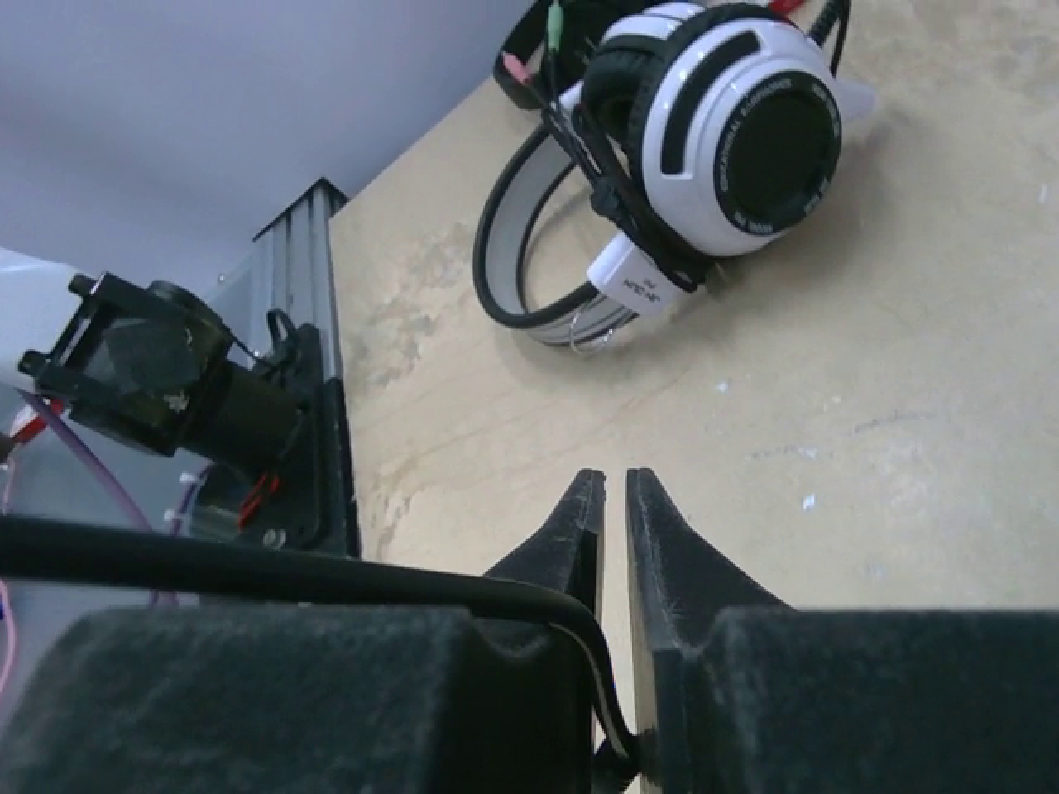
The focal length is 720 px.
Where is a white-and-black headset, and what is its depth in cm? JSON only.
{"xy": [718, 100], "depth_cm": 27.7}
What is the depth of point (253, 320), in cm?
61.3
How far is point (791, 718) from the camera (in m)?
0.031
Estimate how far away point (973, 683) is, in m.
0.031
